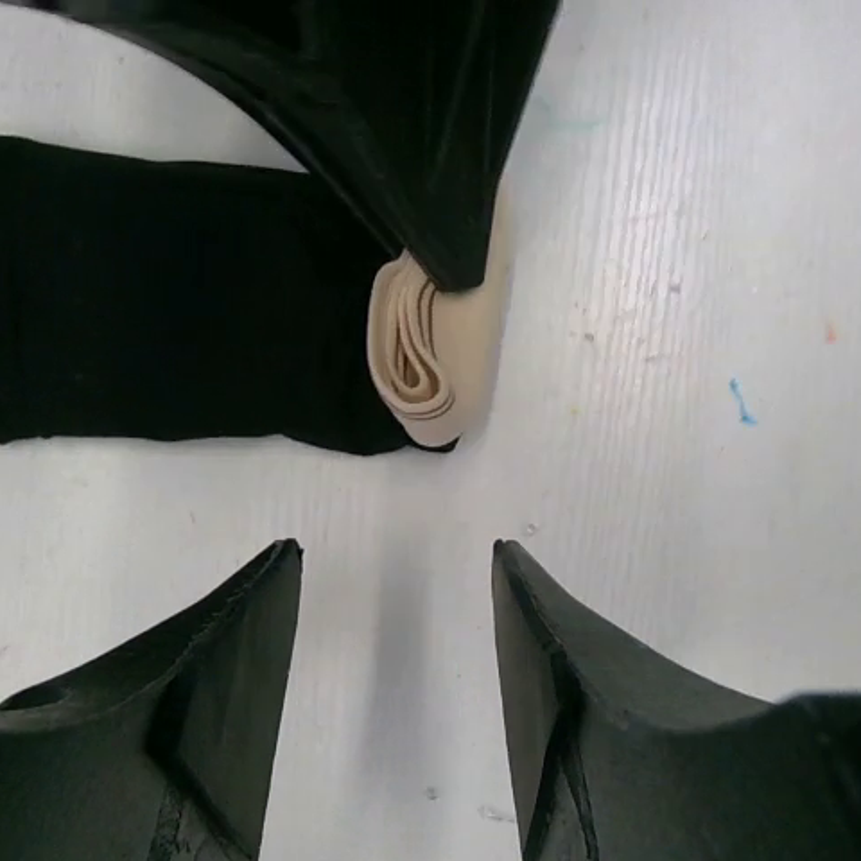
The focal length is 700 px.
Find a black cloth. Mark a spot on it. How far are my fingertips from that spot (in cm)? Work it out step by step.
Where the fingertips would meet: at (399, 552), depth ≈ 14.8 cm
Black cloth: at (65, 291), depth ≈ 22.4 cm
Forward = object depth − fingertip depth = 22.4 − 14.8 = 7.6 cm
Right of the fingertips ≈ -11.2 cm
Down from the fingertips ≈ -7.1 cm
Distance = √(forward² + right² + down²) = √(7.6² + (-11.2)² + (-7.1)²) = 15.3 cm
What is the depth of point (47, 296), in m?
0.224
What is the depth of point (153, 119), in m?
0.229
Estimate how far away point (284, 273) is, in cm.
22.3
